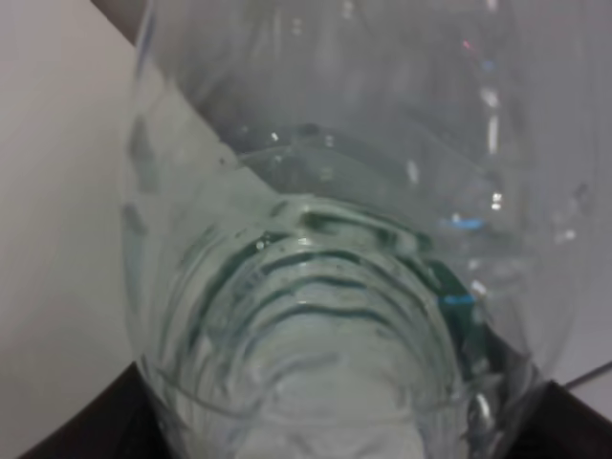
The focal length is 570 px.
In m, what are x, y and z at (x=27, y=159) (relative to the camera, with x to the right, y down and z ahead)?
(-0.135, -0.036, 0.284)

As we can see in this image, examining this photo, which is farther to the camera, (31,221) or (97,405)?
(31,221)

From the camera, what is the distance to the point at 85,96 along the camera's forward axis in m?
0.319

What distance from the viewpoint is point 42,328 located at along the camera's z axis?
240 mm

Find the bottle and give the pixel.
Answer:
(316, 288)

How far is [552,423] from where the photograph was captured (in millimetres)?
108

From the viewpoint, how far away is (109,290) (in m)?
0.261

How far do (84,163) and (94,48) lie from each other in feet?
0.288

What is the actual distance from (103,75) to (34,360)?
0.568 feet

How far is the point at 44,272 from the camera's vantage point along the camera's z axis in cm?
25.4

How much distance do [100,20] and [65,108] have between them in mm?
78

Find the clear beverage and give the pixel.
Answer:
(306, 326)

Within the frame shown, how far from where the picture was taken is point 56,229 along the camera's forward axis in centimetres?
26.7

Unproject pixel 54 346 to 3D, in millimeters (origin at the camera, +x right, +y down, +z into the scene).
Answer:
(-102, 46, 238)

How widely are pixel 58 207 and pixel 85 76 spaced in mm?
93

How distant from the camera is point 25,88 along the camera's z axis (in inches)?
12.10

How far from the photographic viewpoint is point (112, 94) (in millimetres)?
326

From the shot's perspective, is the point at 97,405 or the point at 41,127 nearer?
the point at 97,405
